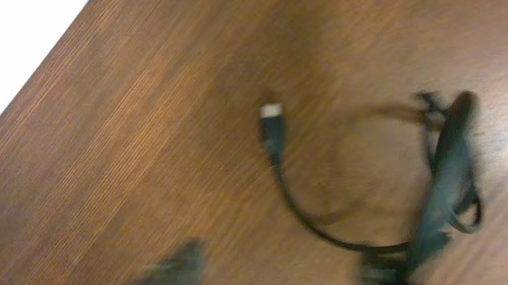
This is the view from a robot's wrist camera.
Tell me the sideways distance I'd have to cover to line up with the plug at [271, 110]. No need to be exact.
left 1 centimetre

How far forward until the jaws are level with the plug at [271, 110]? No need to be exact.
17 centimetres

